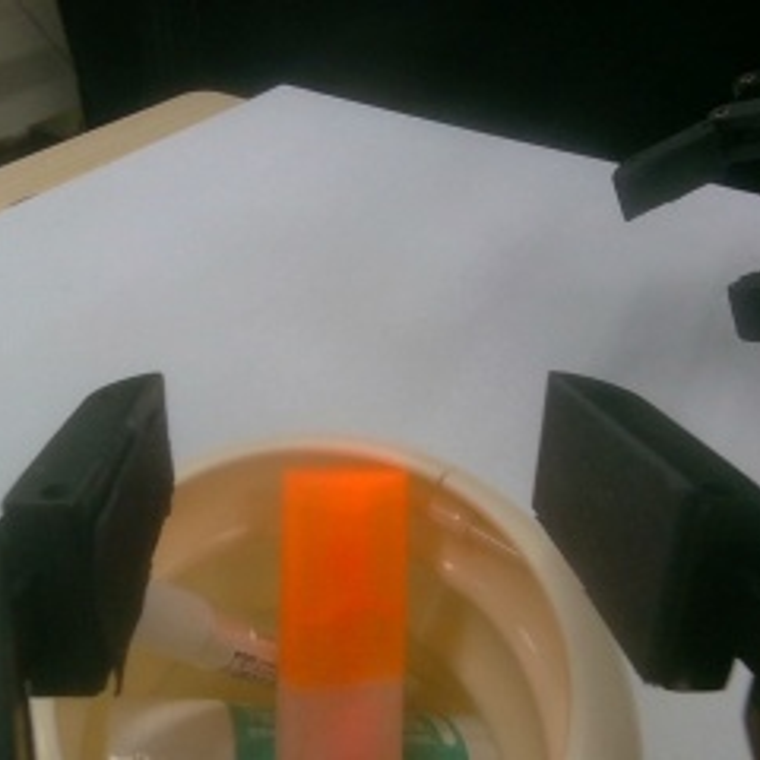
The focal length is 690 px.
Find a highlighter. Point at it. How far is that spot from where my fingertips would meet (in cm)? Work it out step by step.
Where the fingertips would meet: at (347, 426), depth ≈ 11.4 cm
Highlighter: at (346, 501), depth ≈ 13.1 cm
Forward = object depth - fingertip depth = 13.1 - 11.4 = 1.7 cm
Right of the fingertips ≈ 0.1 cm
Down from the fingertips ≈ 1.6 cm
Straight-line distance = √(forward² + right² + down²) = √(1.7² + 0.1² + 1.6²) = 2.3 cm
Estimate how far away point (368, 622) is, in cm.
12.9
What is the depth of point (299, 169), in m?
0.465
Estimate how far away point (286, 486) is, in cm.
13.5
